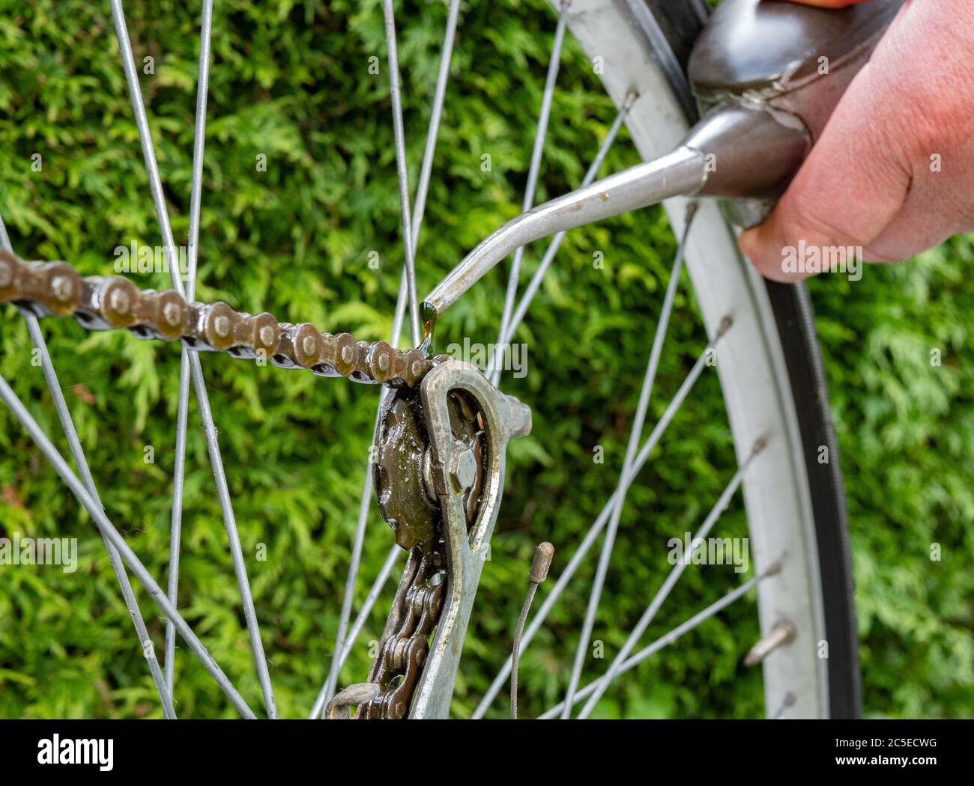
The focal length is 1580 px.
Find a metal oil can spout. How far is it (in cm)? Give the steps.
Position in the image: (684, 171)
Endpoints: (427, 296), (804, 126)
Size in pixels = √((804 - 427)² + (296 - 126)²) = 414 px
Physical size ≈ 11.4 cm
Depth = focal length · physical size / size in pixels = 1580 · 11.4 / 414 = 43.5 cm
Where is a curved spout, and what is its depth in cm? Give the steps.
Position in the image: (575, 215)
Endpoints: (425, 299), (702, 155)
Size in pixels = √((702 - 425)² + (299 - 155)²) = 312 px
Physical size ≈ 8.0 cm
Depth = focal length · physical size / size in pixels = 1580 · 8.0 / 312 = 40.5 cm
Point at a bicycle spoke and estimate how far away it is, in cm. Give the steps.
Position in the image: (628, 459)
Endpoints: (566, 716), (694, 202)
Size in pixels = √((694 - 566)² + (716 - 202)²) = 530 px
Physical size ≈ 17.9 cm
Depth = focal length · physical size / size in pixels = 1580 · 17.9 / 530 = 53.4 cm
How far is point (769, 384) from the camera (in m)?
0.556
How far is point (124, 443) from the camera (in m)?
0.714
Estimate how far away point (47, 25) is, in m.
0.677
